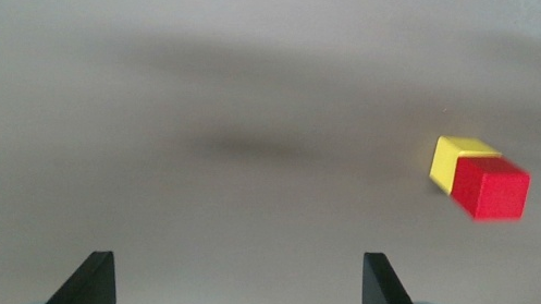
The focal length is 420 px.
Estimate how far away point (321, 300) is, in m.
0.526
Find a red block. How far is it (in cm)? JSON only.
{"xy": [492, 187], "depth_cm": 39.5}
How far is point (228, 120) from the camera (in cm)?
44.8
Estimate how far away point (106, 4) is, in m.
0.403
